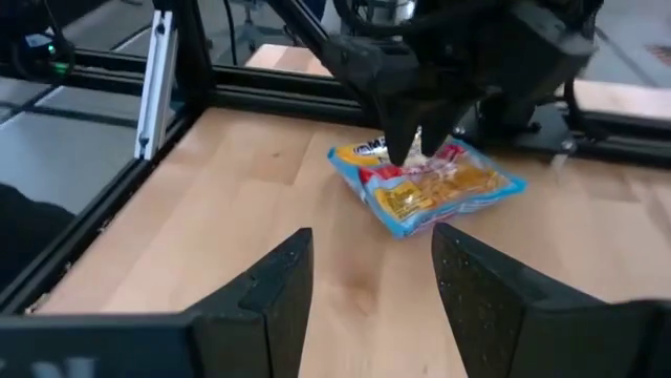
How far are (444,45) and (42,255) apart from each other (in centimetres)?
32.7

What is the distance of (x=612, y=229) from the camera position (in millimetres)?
296

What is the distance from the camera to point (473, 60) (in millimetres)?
217

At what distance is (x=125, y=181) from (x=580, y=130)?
0.465 metres

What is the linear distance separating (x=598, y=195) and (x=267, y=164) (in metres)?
0.323

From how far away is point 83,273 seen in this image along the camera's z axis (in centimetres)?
25.3

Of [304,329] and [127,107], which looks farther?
[127,107]

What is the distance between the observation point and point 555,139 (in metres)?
0.344

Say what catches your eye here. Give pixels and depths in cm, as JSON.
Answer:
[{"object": "loose packet", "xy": [425, 183], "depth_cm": 28.6}]

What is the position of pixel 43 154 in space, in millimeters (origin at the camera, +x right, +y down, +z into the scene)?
(-298, -35, 344)

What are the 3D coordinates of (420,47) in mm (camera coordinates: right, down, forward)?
(50, -84, 201)

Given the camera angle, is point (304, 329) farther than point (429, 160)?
No

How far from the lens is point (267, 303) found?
62 millimetres

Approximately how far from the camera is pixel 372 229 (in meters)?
0.290

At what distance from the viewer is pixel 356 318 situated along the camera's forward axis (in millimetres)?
234

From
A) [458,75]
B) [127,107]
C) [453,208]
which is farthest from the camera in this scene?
[127,107]

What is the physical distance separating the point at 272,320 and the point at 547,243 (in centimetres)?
29.1

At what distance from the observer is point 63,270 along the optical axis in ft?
0.839
